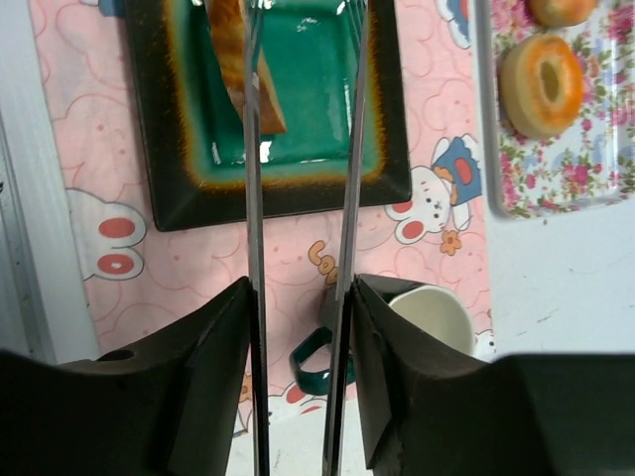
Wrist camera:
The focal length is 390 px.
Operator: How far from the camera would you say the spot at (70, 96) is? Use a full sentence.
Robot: Along the camera's viewing axis, the spot at (70, 96) is 25.7 cm out.
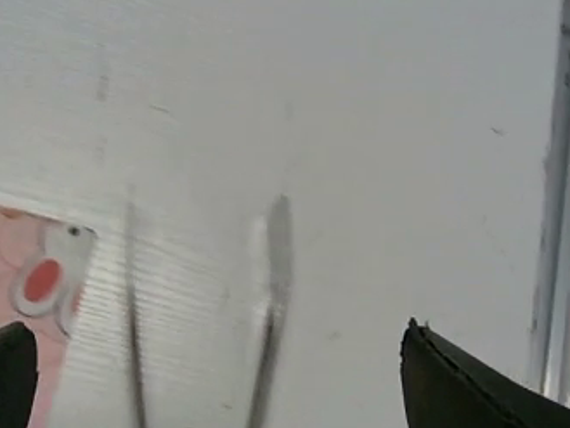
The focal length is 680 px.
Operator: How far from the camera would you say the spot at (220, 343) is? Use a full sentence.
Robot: Along the camera's viewing axis, the spot at (220, 343) is 35.2 cm out.
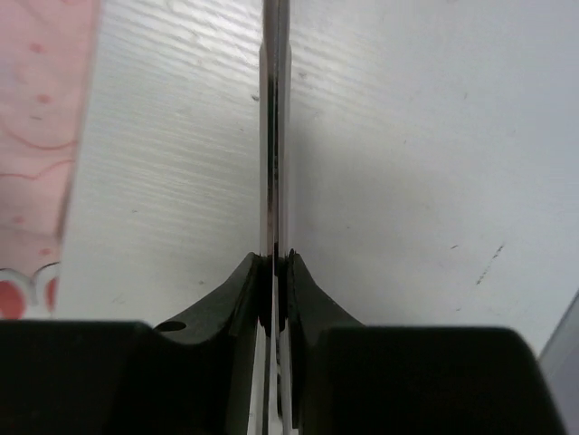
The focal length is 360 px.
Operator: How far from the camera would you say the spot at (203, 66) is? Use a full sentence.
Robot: Along the camera's viewing axis, the spot at (203, 66) is 15.0 cm out.
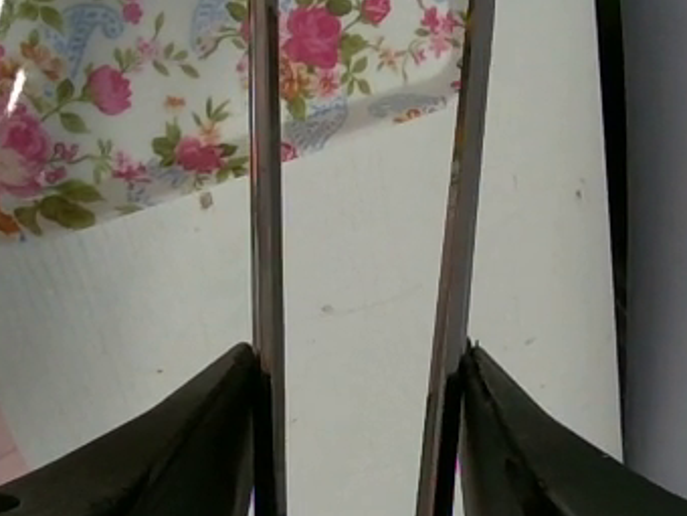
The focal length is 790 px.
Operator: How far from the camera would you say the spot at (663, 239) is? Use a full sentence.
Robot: Along the camera's viewing axis, the spot at (663, 239) is 42.3 cm out.
